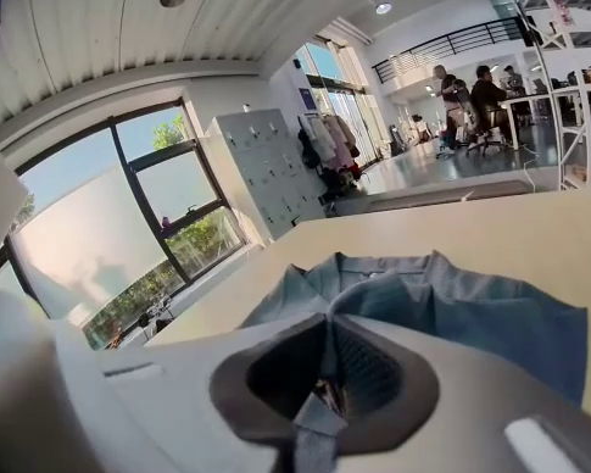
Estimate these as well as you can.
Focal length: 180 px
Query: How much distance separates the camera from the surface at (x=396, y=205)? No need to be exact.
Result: 1.9 metres
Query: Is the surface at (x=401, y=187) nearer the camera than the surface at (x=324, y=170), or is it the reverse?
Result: the surface at (x=401, y=187)
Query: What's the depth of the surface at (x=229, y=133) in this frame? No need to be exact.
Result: 1.7 metres
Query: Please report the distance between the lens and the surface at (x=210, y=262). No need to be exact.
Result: 2.4 metres
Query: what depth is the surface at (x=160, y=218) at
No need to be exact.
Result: 2.0 metres
